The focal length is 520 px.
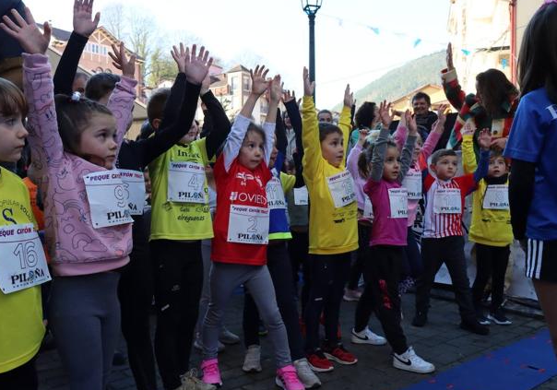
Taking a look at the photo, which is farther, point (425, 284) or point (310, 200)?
point (425, 284)

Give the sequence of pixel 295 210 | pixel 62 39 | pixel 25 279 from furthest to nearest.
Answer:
pixel 62 39 → pixel 295 210 → pixel 25 279

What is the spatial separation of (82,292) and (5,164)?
0.71 m

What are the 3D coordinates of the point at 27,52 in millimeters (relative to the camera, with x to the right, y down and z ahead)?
(-1030, -586, 2119)

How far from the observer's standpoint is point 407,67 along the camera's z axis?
6610 centimetres

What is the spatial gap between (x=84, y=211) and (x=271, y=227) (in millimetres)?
1744

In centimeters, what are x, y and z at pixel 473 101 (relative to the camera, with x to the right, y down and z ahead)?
(210, -100, 561)

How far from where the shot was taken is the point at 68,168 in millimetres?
2247

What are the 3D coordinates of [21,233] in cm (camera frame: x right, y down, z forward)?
(-96, 15, 194)

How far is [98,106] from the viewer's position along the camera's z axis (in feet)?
7.89

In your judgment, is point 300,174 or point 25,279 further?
point 300,174

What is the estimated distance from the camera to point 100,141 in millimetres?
2357

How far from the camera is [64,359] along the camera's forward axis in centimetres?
221

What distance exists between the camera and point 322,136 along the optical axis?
13.3ft

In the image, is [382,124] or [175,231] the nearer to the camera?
[175,231]

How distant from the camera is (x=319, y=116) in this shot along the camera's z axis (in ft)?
24.7

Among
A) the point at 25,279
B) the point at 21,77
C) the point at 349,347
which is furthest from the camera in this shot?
the point at 349,347

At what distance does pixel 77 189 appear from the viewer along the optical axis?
224cm

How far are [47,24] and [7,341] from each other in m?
1.28

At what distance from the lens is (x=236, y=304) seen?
5836 mm

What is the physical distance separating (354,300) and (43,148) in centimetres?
455

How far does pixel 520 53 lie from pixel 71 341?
2476 mm

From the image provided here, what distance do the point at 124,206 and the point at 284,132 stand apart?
7.44 feet
